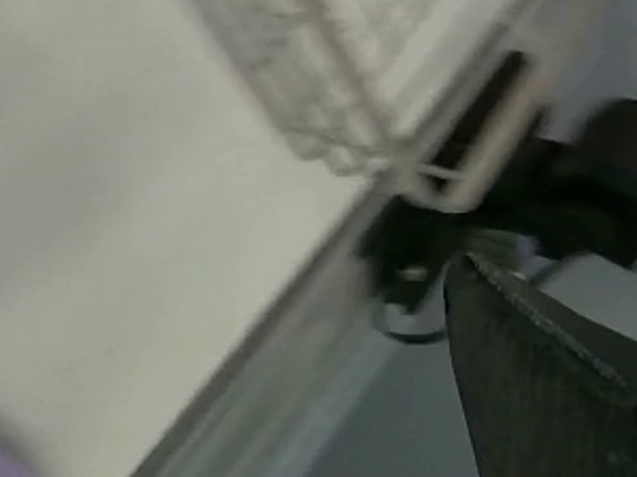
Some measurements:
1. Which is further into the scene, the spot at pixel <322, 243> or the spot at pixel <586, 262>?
Probably the spot at pixel <586, 262>.
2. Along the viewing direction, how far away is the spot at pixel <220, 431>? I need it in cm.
I'd say 45.4 cm.
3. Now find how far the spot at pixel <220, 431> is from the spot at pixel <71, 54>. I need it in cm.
It comes to 21.8 cm.
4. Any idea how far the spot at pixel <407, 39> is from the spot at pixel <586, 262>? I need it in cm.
About 30.2 cm apart.
